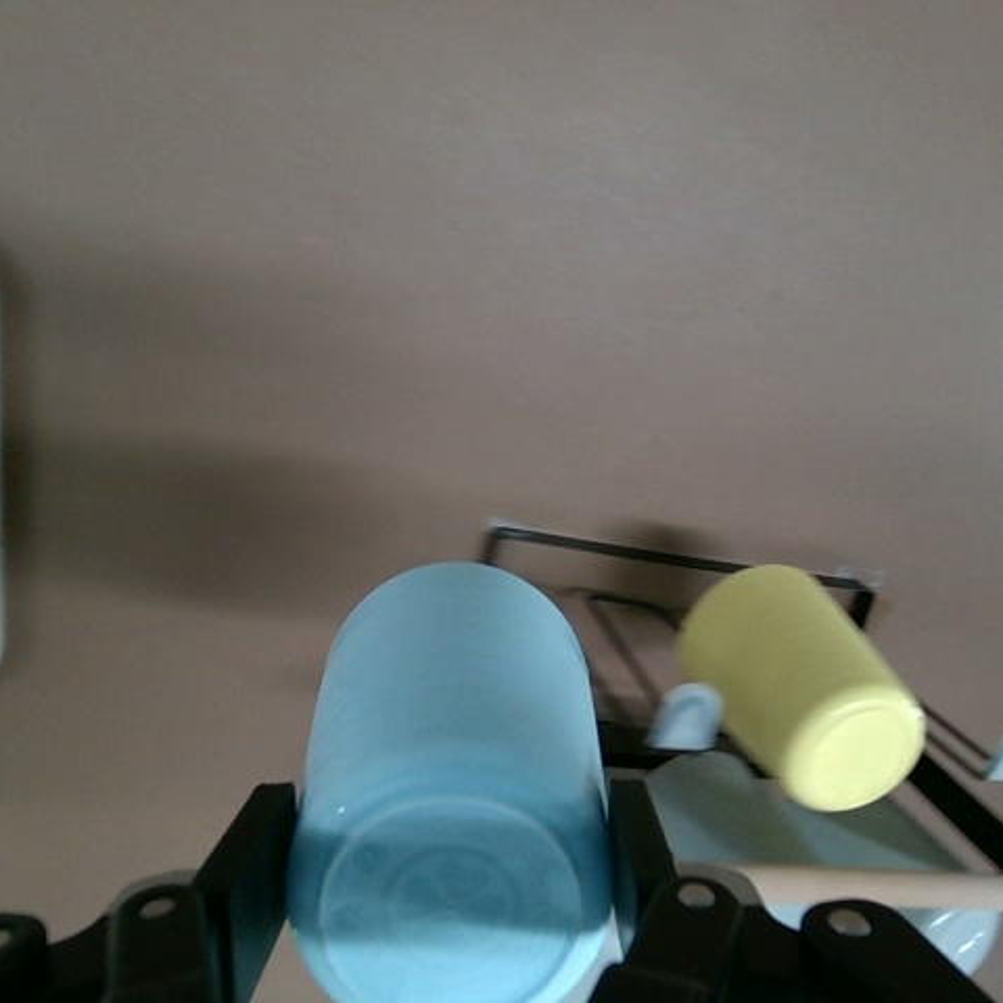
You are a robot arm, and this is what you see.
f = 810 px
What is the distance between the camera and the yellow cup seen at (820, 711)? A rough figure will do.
30 centimeters from the camera.
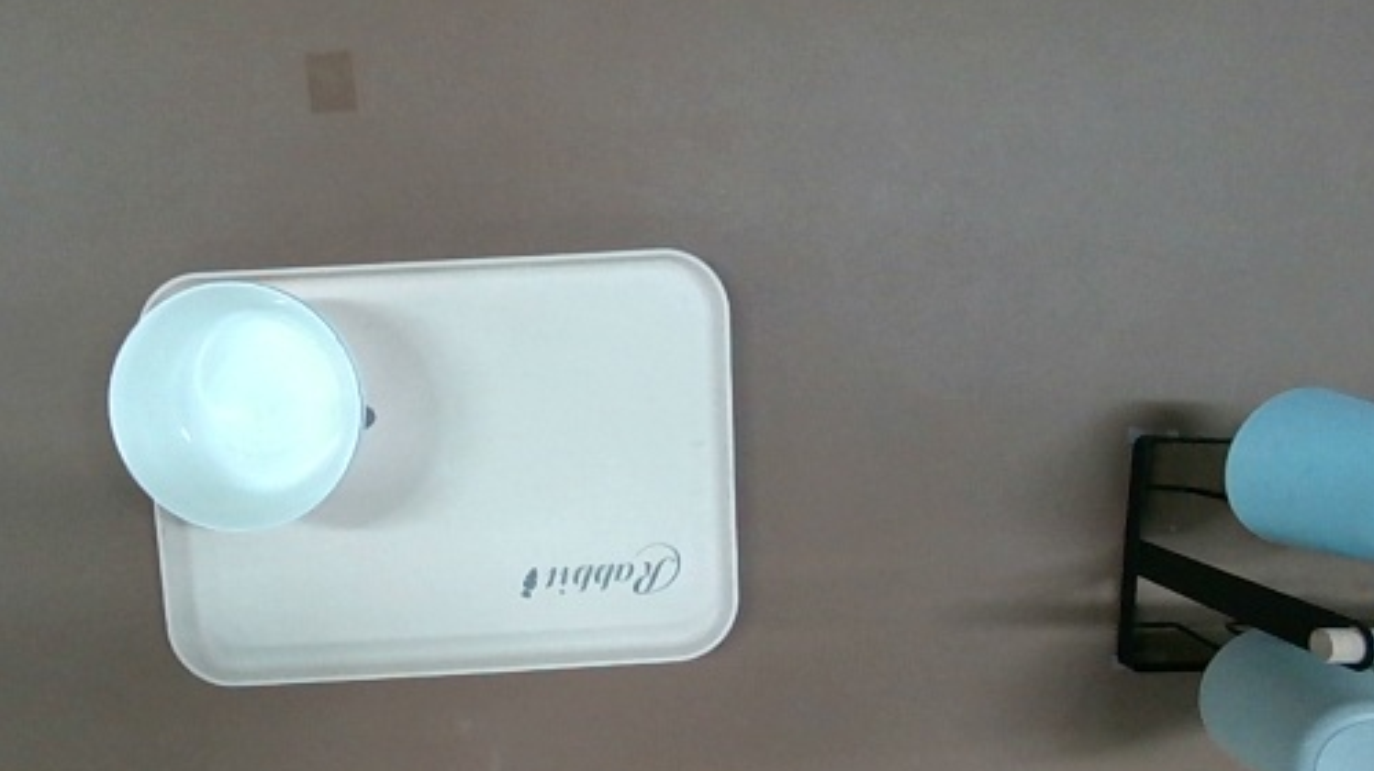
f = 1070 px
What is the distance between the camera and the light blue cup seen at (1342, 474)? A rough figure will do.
44 centimeters from the camera.
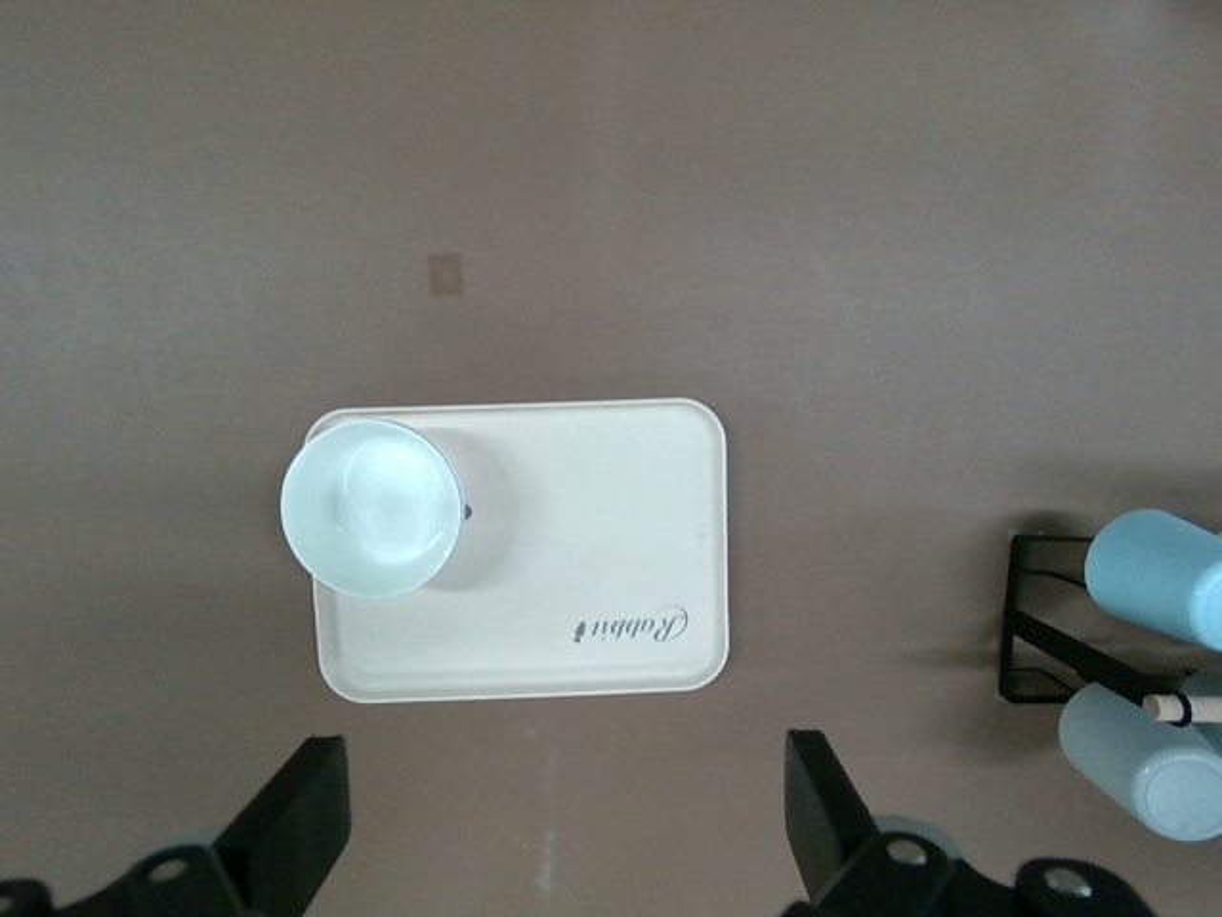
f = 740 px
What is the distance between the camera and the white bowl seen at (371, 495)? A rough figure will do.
53 centimeters from the camera.
